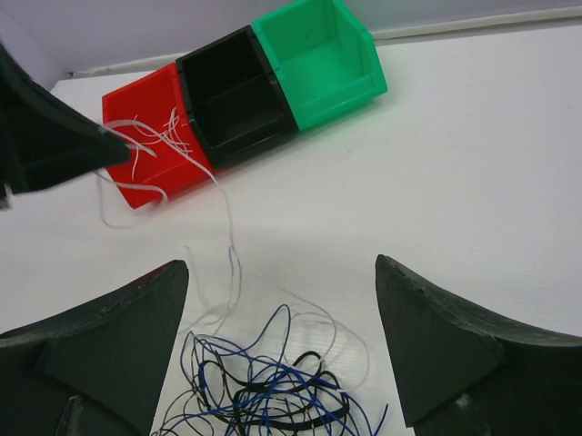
What lateral offset separates the square black plastic bin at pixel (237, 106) from the gripper's fingertips? I need it in mm. Use signs: + is right.
Answer: -76
How far does the arm still need to advance before the fingertips are even with the square black plastic bin? I need it in mm.
Answer: 400
